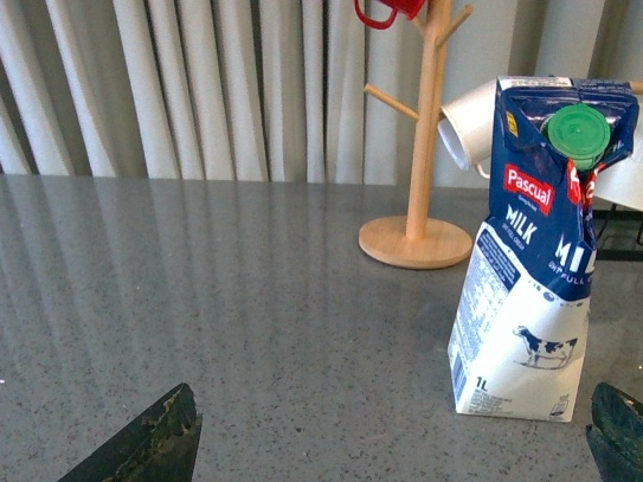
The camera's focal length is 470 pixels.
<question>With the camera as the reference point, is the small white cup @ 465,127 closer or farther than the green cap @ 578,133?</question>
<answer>Farther.</answer>
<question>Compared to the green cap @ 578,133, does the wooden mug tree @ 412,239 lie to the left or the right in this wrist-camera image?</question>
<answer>Left.</answer>
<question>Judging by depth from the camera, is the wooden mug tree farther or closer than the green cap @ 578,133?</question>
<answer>Farther.</answer>
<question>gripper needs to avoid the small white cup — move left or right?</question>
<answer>Left.</answer>
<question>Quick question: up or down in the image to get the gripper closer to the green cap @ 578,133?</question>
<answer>Up.</answer>
